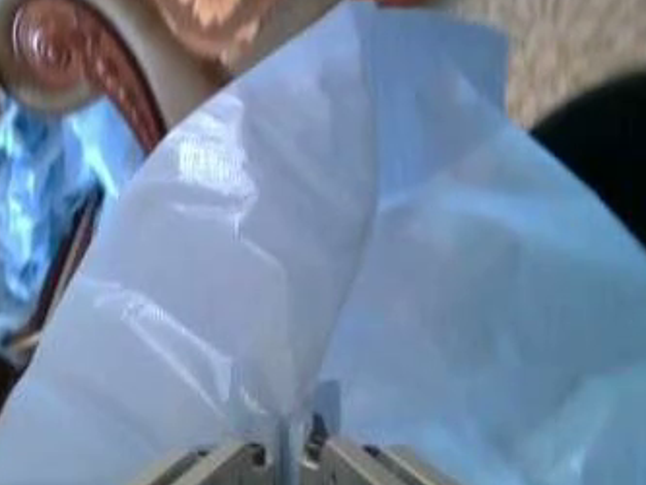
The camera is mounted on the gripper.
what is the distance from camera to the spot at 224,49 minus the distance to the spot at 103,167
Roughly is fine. -33 centimeters
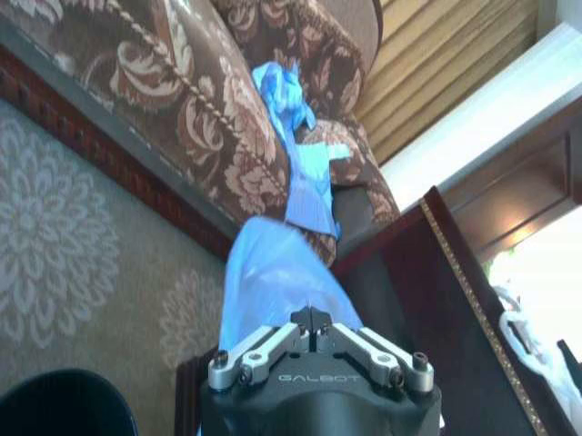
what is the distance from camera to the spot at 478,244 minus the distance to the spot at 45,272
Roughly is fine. 188 centimeters
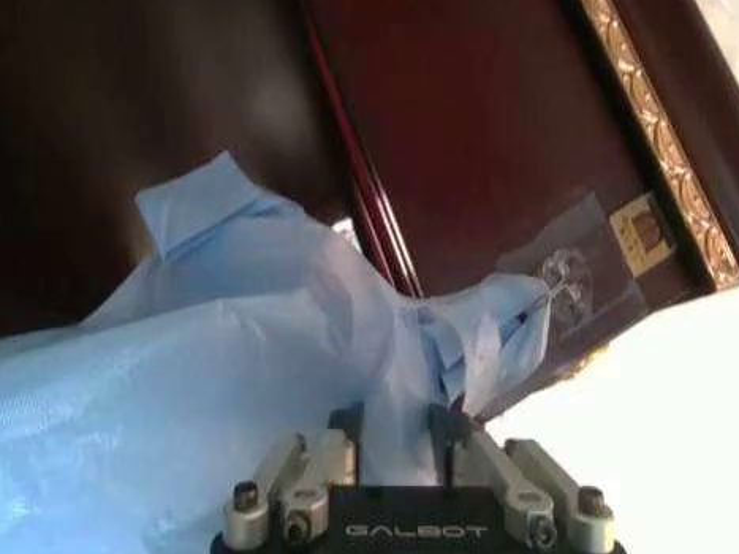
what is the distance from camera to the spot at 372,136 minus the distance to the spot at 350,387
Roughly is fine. 7 centimeters
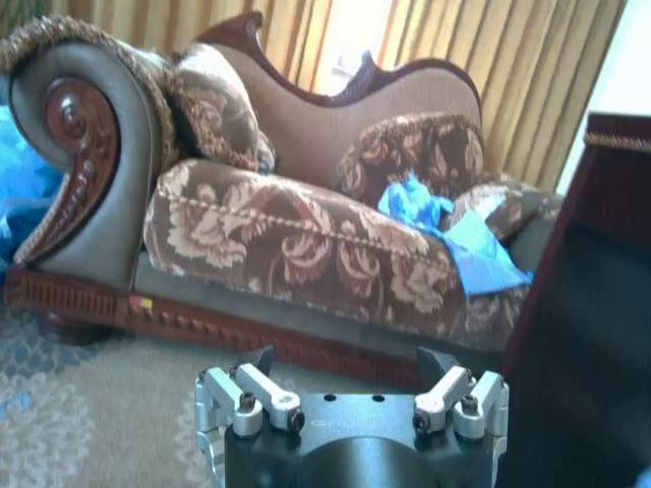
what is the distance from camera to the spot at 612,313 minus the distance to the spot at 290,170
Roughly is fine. -103 centimeters
